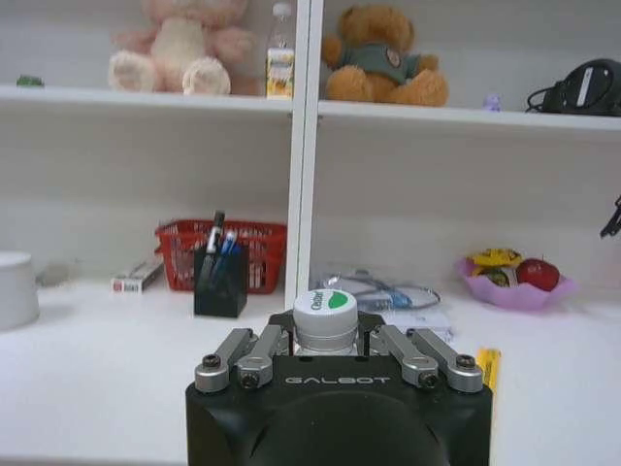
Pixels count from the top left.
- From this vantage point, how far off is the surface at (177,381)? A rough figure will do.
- 45 cm
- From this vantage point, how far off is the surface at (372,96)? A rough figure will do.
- 63 cm
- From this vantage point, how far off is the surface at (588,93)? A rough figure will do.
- 62 cm
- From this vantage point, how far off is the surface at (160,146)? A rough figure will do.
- 83 cm
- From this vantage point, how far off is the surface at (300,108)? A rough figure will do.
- 59 cm
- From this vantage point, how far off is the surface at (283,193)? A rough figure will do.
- 85 cm
